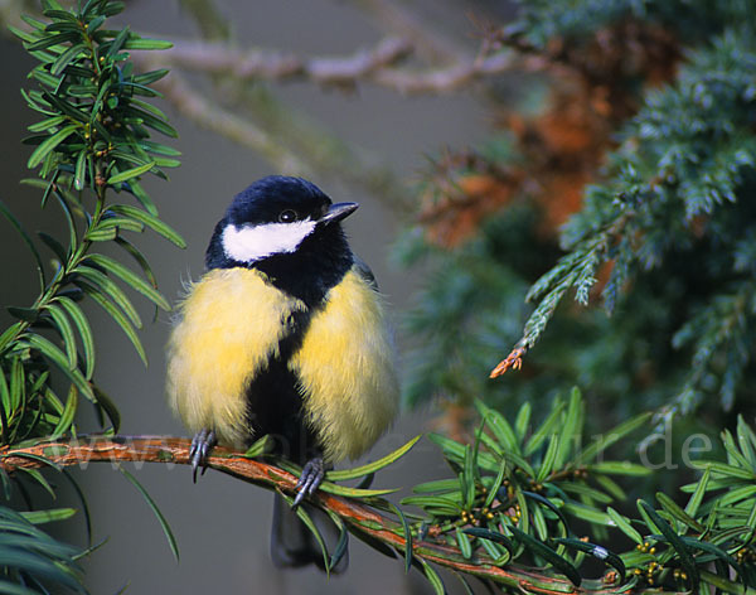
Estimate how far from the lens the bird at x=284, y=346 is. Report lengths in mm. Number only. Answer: 295
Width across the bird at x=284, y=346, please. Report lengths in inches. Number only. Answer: 2.4
